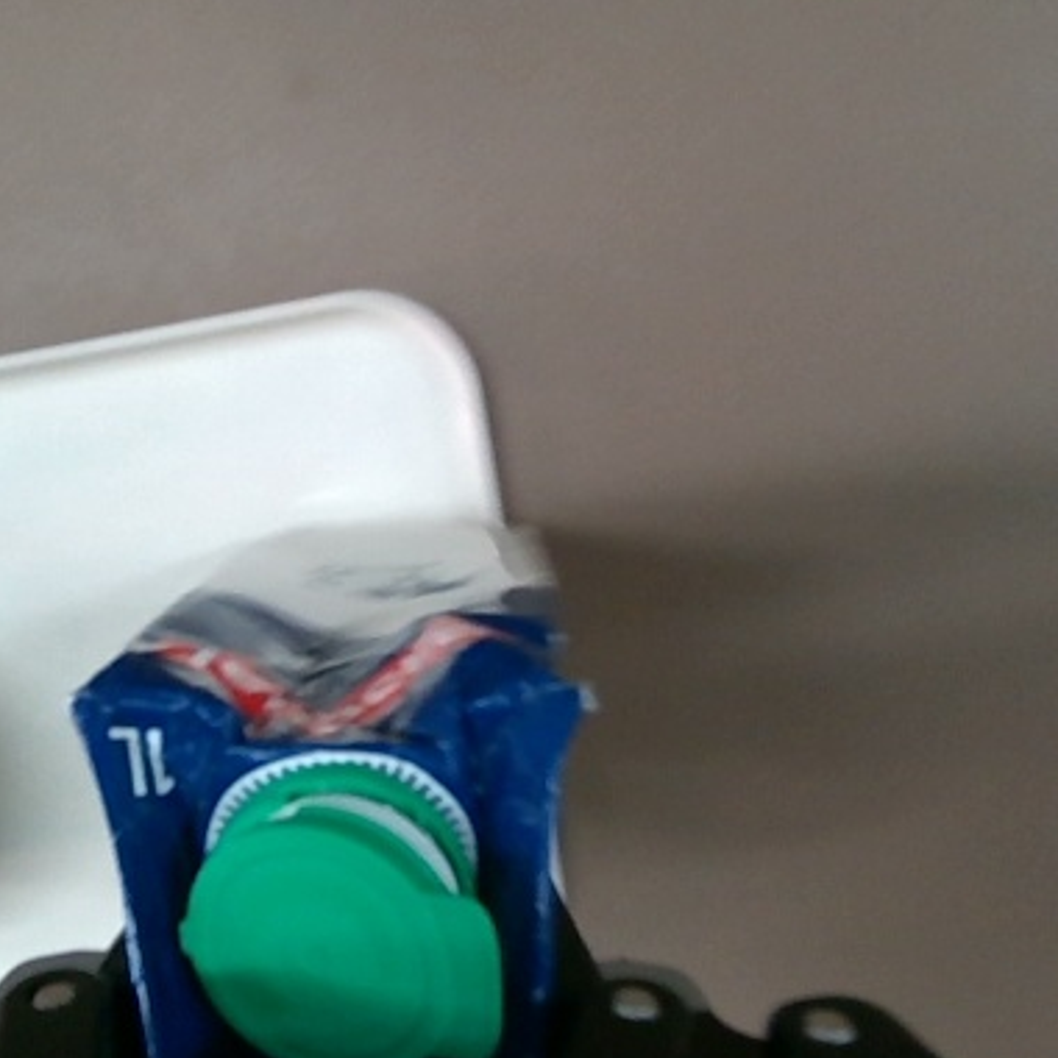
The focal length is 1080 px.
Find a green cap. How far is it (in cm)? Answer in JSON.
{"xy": [338, 934], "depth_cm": 10.1}
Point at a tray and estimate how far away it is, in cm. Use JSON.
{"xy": [23, 502], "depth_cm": 32.4}
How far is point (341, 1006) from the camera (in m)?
0.102
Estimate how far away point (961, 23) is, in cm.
29.4
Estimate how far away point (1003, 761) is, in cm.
32.5
